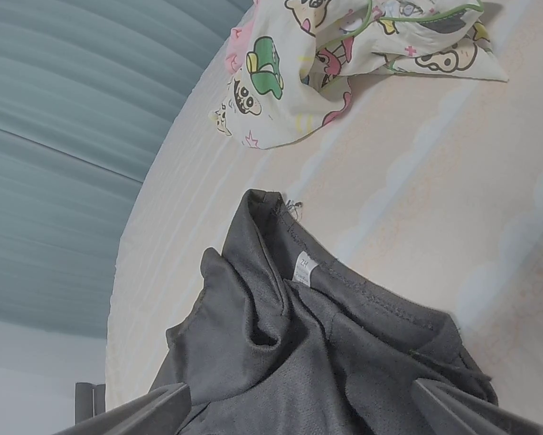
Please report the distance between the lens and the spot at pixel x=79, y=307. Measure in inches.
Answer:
70.2 in
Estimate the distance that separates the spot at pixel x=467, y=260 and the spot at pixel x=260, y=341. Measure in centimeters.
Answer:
13.0 cm
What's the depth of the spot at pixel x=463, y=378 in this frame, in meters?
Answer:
0.065 m
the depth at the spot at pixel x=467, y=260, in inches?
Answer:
3.6 in
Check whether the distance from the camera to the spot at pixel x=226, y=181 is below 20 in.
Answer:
yes
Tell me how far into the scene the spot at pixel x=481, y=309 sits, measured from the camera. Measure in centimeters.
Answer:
7.7 cm
